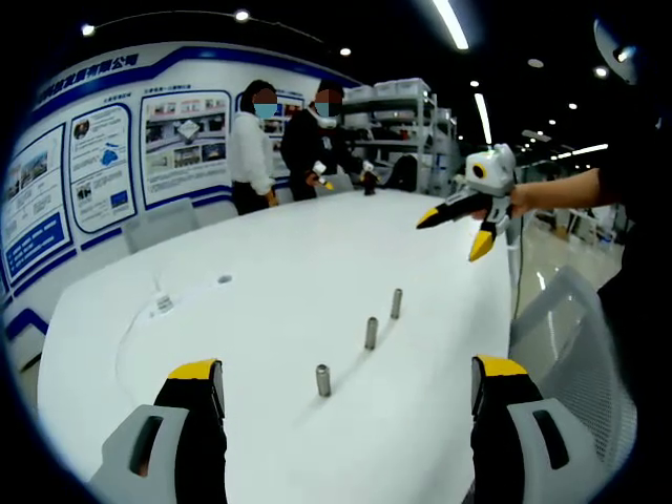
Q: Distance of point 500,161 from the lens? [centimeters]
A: 25.3
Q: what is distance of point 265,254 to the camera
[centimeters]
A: 62.9
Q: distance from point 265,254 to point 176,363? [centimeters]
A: 41.9
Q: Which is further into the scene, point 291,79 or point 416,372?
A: point 291,79
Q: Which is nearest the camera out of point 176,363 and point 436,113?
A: point 176,363
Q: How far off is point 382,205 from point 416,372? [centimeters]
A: 108.7
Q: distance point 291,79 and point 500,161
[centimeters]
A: 284.4
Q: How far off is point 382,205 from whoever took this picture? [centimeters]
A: 124.7
